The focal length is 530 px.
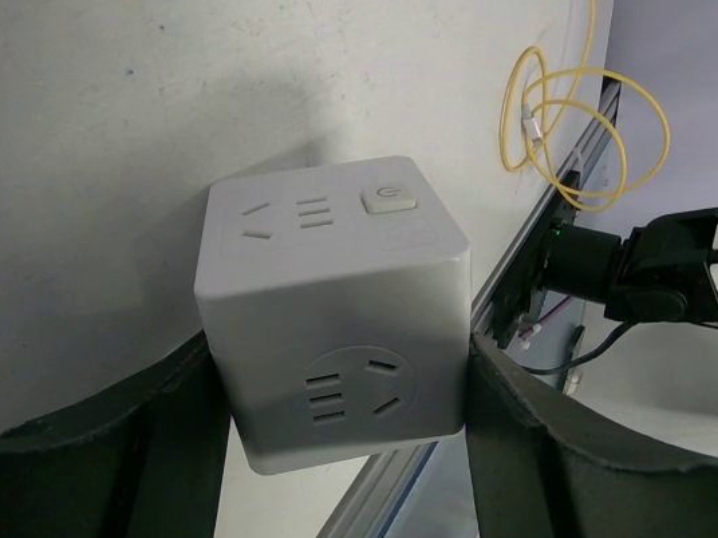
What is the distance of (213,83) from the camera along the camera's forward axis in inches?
5.57

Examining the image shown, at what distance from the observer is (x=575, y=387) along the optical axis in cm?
96.0

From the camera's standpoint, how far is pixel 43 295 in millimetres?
118

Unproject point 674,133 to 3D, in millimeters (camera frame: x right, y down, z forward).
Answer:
(382, -165, 619)

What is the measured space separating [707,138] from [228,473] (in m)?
0.658

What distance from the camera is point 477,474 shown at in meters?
0.125

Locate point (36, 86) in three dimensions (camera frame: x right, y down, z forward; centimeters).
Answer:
(-6.4, -3.7, 10.6)

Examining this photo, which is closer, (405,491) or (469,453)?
(469,453)

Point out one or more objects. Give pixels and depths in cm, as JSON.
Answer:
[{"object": "white socket cube", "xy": [331, 287], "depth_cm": 10.8}]

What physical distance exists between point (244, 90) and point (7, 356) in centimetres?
9.0

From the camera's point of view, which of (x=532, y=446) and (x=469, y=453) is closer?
(x=532, y=446)

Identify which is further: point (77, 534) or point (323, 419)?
point (323, 419)

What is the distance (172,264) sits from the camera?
0.145 meters

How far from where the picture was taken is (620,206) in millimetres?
720

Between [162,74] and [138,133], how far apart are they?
0.016 m

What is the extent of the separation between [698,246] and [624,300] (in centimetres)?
6.6

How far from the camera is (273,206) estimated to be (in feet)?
0.439

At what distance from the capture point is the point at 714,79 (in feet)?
1.839
